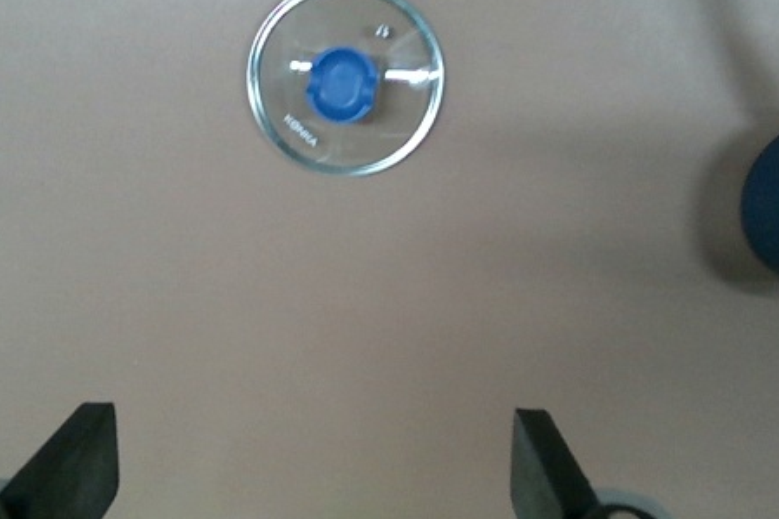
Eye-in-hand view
From the end effector fingertips to the lid at (346, 68) it is 41.4 cm.
